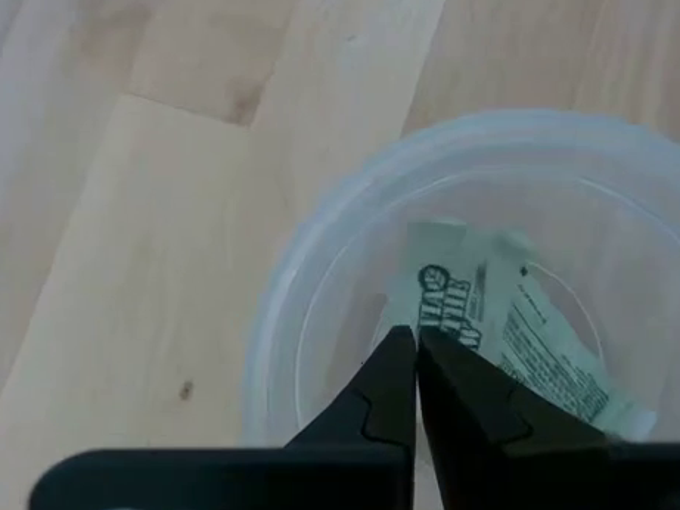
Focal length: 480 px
[INFO] the spot at pixel <491, 78> depth estimate: 139 mm
[INFO] camera range to the light-green packet at <511, 341>: 121 mm
[INFO] Euclidean the spot at pixel <132, 400>–the light-green packet at <511, 341>: 106 mm
[INFO] the spot at pixel <561, 95> to the spot at pixel <223, 49> dist: 104 mm
[INFO] lens-to-spot at pixel <132, 400> distance: 138 mm
